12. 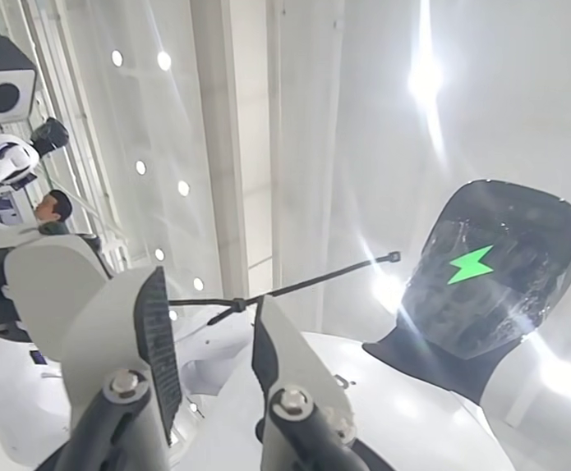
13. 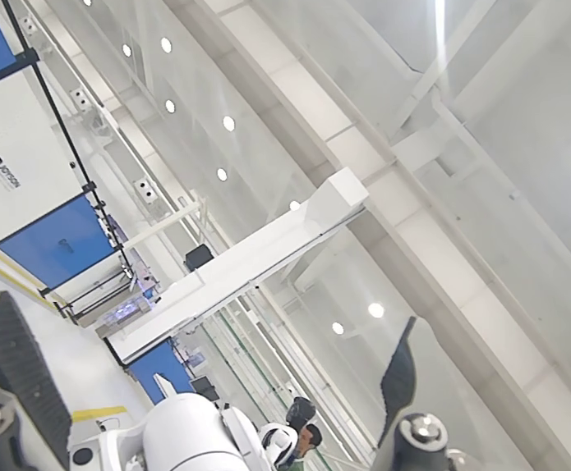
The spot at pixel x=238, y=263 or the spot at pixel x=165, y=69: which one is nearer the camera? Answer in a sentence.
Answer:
Of the spot at pixel x=238, y=263 and the spot at pixel x=165, y=69, nearest the camera position is the spot at pixel x=238, y=263.
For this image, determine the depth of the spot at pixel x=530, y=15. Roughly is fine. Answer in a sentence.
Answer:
From where the picture was taken, the spot at pixel x=530, y=15 is about 3.5 meters away.
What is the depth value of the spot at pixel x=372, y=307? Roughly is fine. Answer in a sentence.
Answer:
The spot at pixel x=372, y=307 sits 5.9 meters from the camera.
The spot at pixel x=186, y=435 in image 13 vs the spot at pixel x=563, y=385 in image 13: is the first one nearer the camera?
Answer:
Yep.
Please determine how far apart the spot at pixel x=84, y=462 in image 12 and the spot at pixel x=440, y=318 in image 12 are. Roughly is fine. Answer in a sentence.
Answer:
In the real scene, the spot at pixel x=84, y=462 in image 12 and the spot at pixel x=440, y=318 in image 12 are separated by 0.5 meters, point to point.
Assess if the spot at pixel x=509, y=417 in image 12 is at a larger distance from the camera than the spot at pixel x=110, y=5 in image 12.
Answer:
Nope.
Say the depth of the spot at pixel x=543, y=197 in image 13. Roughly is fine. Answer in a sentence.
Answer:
The spot at pixel x=543, y=197 in image 13 sits 4.0 meters from the camera.
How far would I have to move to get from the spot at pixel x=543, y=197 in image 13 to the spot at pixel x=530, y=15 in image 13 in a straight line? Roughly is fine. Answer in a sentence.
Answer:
Measured in 3D, the distance from the spot at pixel x=543, y=197 in image 13 to the spot at pixel x=530, y=15 in image 13 is 1.5 meters.
